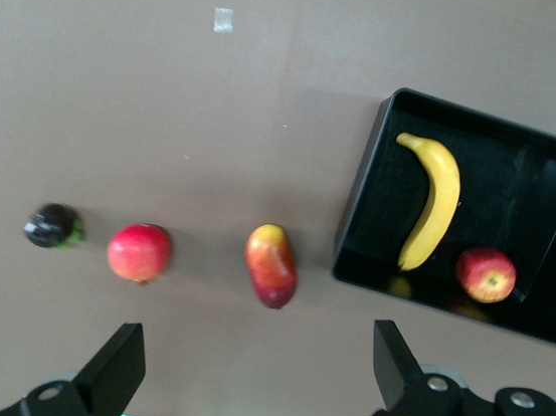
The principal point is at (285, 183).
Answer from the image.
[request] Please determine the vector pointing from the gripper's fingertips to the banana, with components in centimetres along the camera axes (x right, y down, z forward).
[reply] 20.4, -9.5, 33.8
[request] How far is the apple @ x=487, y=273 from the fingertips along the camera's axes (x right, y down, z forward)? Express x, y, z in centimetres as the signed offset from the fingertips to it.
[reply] 27.3, 5.6, 34.1
